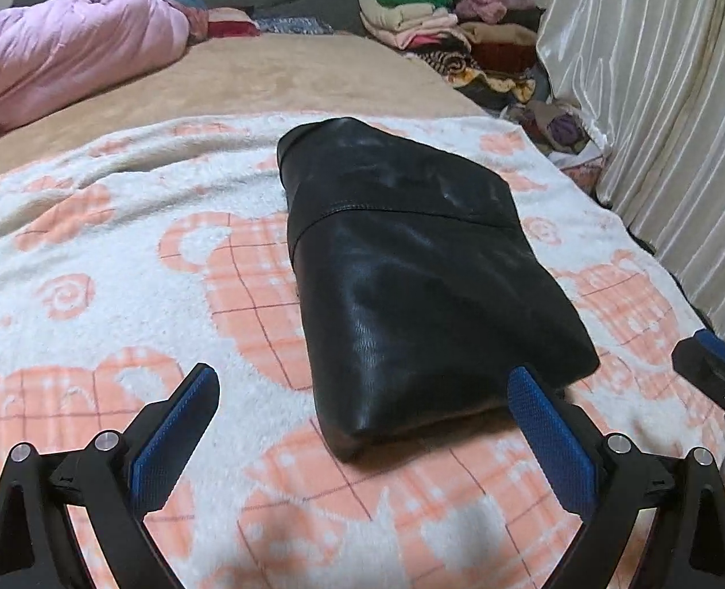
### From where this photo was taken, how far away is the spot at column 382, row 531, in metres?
about 0.185 metres

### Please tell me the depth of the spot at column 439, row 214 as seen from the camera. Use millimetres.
about 270 millimetres

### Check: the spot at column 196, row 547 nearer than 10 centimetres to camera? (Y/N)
N

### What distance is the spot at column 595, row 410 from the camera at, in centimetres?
about 26.5 centimetres

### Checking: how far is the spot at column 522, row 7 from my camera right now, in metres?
about 1.274 metres

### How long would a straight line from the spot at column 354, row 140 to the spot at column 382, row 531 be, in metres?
about 0.308 metres

